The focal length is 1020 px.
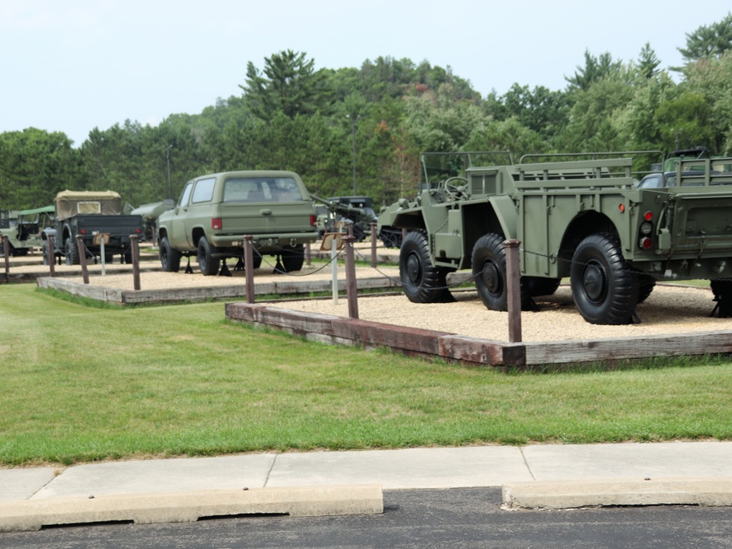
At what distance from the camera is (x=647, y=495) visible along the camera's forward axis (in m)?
5.28

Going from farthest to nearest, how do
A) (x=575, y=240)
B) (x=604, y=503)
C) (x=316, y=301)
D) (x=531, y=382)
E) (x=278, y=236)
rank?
1. (x=278, y=236)
2. (x=316, y=301)
3. (x=575, y=240)
4. (x=531, y=382)
5. (x=604, y=503)

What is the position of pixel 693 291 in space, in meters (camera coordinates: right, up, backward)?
(4.95, -0.26, -15.54)

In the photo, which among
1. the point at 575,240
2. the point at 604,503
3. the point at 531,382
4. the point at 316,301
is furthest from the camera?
the point at 316,301

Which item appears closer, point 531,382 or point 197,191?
point 531,382

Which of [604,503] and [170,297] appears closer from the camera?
[604,503]

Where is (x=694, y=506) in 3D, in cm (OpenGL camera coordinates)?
(168, -119, -526)

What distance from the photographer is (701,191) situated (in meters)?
11.1

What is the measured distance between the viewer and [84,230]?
2957 cm

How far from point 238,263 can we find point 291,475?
17284 millimetres

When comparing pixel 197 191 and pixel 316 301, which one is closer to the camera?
pixel 316 301

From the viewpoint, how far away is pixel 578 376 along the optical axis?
28.8ft

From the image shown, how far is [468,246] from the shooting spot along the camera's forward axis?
46.6ft

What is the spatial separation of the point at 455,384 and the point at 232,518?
144 inches

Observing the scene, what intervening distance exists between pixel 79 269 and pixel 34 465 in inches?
814

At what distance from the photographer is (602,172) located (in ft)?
41.6

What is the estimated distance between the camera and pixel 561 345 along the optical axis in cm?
909

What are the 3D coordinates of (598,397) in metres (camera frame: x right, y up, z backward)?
(1.76, -0.93, -7.79)

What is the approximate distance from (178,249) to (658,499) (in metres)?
19.4

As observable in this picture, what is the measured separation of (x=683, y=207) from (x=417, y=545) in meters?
7.07

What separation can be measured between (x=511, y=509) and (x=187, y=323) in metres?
9.55

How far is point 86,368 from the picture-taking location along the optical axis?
10.1m

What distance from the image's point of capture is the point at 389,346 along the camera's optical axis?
34.7 feet
